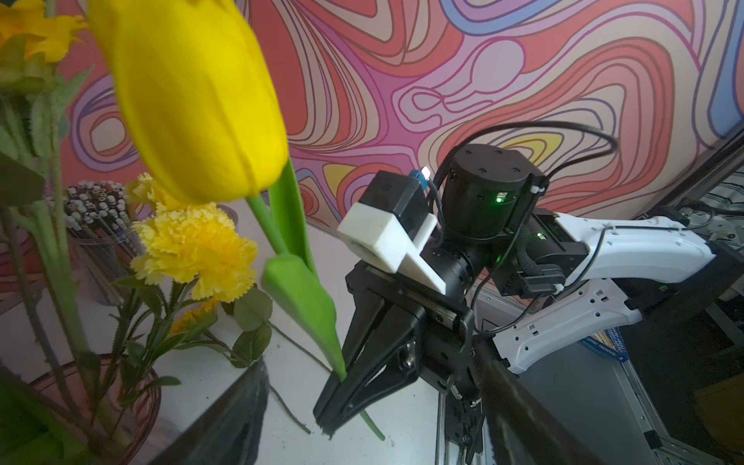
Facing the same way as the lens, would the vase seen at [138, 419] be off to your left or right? Left
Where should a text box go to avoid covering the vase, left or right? Right
